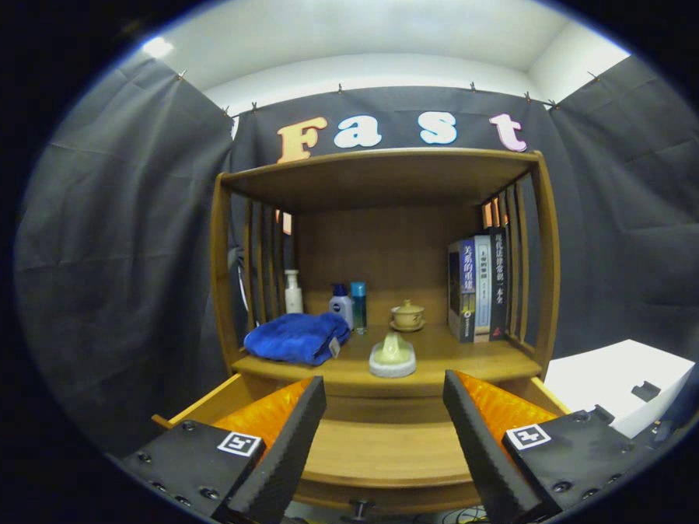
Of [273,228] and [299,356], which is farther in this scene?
[273,228]

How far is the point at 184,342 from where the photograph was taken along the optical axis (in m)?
0.844

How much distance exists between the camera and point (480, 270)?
0.480 metres

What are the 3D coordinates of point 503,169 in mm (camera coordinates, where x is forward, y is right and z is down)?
(378, 275, -204)

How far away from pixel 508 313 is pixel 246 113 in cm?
170.7

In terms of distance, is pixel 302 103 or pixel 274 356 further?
pixel 302 103

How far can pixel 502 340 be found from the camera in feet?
1.514

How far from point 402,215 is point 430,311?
12.83 inches

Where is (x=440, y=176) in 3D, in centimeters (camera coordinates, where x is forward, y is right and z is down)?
(44.9, 17.2, -19.6)

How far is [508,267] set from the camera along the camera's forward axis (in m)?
0.464

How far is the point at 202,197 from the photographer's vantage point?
102.8cm

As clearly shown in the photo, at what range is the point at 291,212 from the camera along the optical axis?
0.726 m

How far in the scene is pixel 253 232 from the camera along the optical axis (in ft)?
1.811

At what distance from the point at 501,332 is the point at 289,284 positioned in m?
0.539

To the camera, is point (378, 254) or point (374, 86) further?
point (374, 86)

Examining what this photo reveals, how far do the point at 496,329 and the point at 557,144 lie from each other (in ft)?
3.965

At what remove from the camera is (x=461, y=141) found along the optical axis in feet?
3.159

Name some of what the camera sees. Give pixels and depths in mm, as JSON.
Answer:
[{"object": "countertop", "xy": [469, 360], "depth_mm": 390}, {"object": "drawer", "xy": [387, 453], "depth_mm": 284}, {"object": "blue towel", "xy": [296, 337], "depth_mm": 455}, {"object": "saucer", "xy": [419, 326], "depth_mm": 613}]
